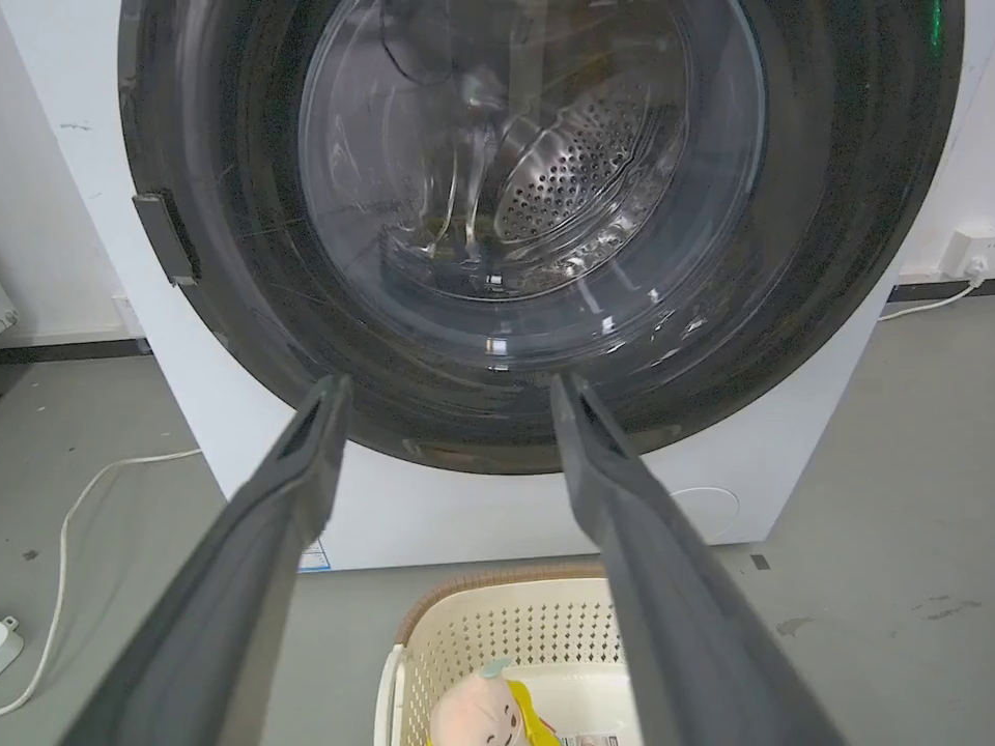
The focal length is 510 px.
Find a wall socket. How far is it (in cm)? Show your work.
Position in the image: (981, 241)
Endpoints: (962, 277), (987, 225)
Size in the image = √((987 − 962)² + (277 − 225)²) = 58 px
Real size ≈ 10.8 cm
Depth = focal length × real size / size in the image = 510 × 10.8 / 58 = 95.0 cm
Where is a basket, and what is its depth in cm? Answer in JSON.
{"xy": [530, 614], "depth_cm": 48.5}
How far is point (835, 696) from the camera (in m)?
0.493
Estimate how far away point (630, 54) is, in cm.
33.6
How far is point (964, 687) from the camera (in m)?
0.493
